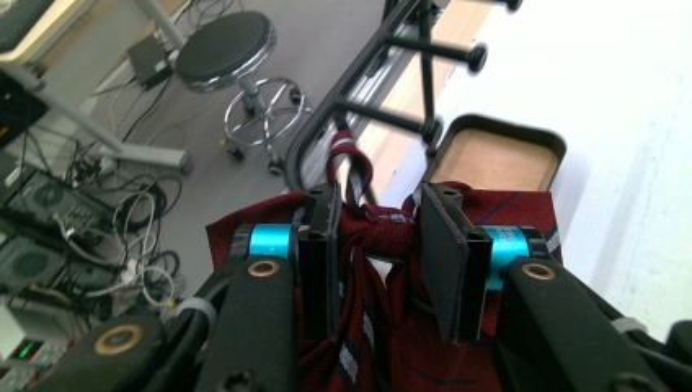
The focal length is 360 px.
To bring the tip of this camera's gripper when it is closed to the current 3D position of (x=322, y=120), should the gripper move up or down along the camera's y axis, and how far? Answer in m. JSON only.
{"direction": "up", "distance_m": 0.042}

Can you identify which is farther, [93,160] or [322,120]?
[93,160]

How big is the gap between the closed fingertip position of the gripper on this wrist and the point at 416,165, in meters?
0.259

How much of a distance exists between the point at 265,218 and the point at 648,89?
39.0 cm

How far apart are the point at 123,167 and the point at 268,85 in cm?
73.4

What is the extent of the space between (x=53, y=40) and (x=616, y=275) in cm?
122.7

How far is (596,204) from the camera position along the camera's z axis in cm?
29.0

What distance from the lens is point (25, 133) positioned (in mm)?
1922

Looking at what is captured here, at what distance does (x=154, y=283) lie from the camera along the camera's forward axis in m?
1.201

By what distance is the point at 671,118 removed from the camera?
0.308 m

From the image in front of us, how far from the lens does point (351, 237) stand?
0.100 metres

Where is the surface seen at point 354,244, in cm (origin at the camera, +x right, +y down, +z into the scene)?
(0.2, 1.4, 10.0)

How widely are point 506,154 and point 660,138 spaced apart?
0.409 ft

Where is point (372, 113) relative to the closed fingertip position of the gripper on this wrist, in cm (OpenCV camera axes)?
(0.2, -4.3, 3.9)

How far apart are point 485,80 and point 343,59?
124.2cm

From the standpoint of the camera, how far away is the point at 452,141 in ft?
1.142

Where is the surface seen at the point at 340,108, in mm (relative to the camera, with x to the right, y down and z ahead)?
(-3, -40, 163)

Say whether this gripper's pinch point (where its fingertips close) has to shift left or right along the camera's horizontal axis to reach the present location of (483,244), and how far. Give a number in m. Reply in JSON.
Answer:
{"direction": "right", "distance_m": 0.019}

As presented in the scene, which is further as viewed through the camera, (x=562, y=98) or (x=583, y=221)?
(x=562, y=98)

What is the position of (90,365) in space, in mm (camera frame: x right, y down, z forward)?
(-36, 24, 49)

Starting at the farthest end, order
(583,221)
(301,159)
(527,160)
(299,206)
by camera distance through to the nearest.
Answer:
1. (527,160)
2. (583,221)
3. (301,159)
4. (299,206)

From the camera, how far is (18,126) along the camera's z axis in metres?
1.910

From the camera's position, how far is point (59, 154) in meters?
1.710

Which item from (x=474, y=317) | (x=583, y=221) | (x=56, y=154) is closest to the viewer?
(x=474, y=317)

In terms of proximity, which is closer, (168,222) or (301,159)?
(301,159)

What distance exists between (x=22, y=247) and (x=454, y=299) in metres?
1.325

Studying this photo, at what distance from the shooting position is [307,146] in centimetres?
15.7
